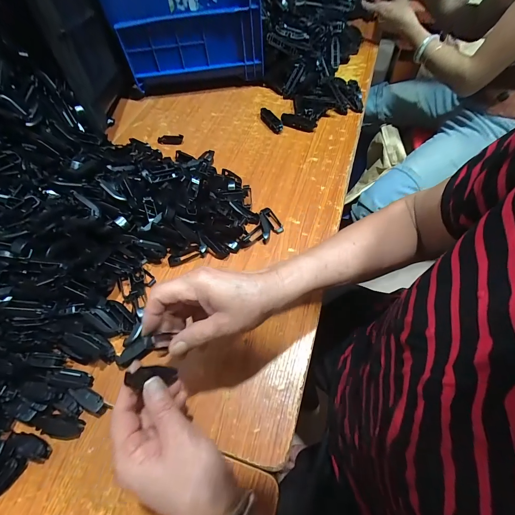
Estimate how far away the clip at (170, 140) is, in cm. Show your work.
Edges: (157, 140), (183, 139)
Actual span ≈ 5.6 cm
Apparent span = √((183 - 157)² + (140 - 139)²) = 26 px
Focal length ≈ 280 px
Distance from the camera = focal length · actual span / apparent span = 280 · 5.6 / 26 = 60.3 cm
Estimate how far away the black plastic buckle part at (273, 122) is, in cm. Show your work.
Edges: (260, 109), (282, 131)
Actual span ≈ 6.6 cm
Apparent span = √((282 - 260)² + (131 - 109)²) = 31 px
Distance from the camera = focal length · actual span / apparent span = 280 · 6.6 / 31 = 59.6 cm
